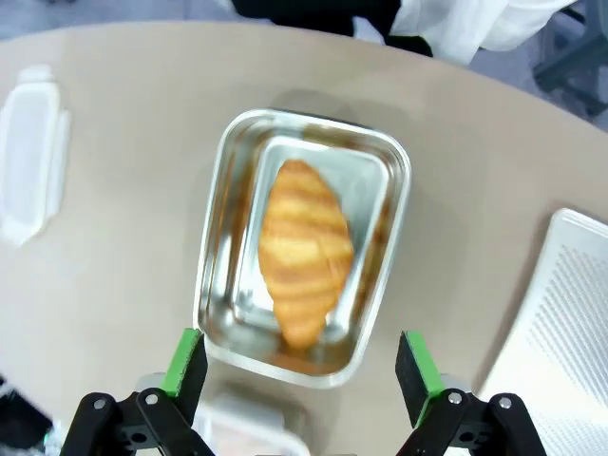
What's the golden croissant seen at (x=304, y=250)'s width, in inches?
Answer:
2.6 inches.
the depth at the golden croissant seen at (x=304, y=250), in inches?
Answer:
9.1 inches.
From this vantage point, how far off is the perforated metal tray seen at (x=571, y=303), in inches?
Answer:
9.6 inches.
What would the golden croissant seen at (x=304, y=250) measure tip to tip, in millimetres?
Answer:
128 millimetres.
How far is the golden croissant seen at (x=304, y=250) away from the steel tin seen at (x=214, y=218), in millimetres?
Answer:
67 millimetres.
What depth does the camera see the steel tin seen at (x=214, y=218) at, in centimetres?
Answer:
23.6 centimetres.
